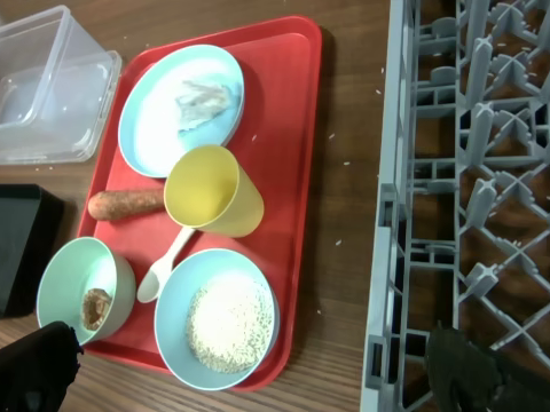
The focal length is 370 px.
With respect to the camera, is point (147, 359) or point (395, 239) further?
point (147, 359)

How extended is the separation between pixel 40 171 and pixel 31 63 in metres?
0.210

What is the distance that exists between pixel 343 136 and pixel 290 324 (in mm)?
190

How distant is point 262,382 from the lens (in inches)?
12.48

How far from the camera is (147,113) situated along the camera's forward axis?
49.2 centimetres

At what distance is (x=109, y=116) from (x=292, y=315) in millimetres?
384

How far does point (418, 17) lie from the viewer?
0.371 meters

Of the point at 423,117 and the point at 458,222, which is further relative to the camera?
the point at 423,117

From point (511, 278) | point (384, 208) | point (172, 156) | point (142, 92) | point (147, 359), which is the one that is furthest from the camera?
point (142, 92)

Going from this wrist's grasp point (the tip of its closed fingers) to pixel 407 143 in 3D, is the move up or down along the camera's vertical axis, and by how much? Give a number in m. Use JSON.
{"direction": "up", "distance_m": 0.083}

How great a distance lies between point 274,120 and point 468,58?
191mm

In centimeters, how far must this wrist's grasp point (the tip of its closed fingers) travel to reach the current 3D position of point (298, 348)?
25.5

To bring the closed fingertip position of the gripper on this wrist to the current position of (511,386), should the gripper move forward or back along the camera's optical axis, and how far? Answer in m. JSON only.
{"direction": "back", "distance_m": 0.026}

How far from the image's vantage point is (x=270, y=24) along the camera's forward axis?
1.460ft

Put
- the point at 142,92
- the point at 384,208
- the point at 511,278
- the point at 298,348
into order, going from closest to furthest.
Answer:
1. the point at 384,208
2. the point at 511,278
3. the point at 298,348
4. the point at 142,92

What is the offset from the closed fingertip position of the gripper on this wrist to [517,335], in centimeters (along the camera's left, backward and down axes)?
(-16.6, -16.0, 5.1)

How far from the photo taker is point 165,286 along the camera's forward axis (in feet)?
1.133

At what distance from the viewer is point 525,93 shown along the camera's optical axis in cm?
32.1

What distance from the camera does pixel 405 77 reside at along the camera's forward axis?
0.964ft

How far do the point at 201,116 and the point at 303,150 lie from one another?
147 millimetres

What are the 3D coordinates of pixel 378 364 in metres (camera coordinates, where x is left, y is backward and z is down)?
(-0.062, -0.227, 0.095)

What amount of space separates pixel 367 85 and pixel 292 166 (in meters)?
0.113

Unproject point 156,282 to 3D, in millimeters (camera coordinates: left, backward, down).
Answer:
(129, -396, 83)

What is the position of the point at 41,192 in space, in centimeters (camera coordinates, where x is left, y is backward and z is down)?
(31.1, -47.3, -1.8)

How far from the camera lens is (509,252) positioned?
27.8cm

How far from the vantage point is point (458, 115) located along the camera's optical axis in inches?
12.90

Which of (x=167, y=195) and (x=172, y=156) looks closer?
(x=167, y=195)
